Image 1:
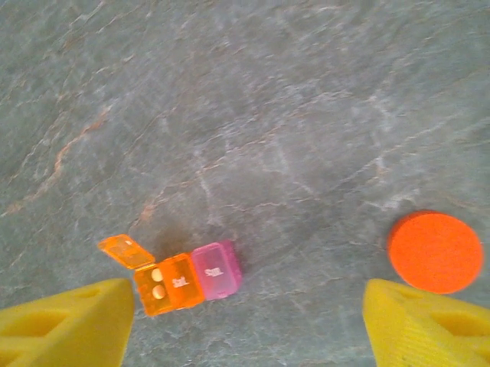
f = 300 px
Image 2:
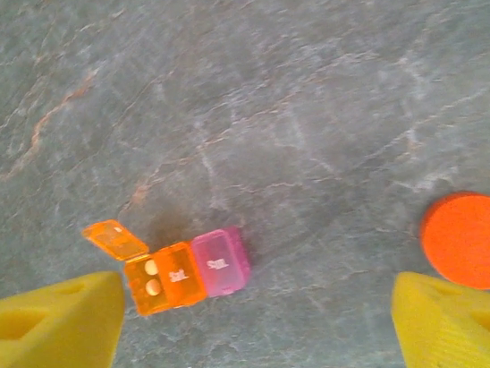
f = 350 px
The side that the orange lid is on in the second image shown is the right.
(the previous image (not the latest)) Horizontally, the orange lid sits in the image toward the right.
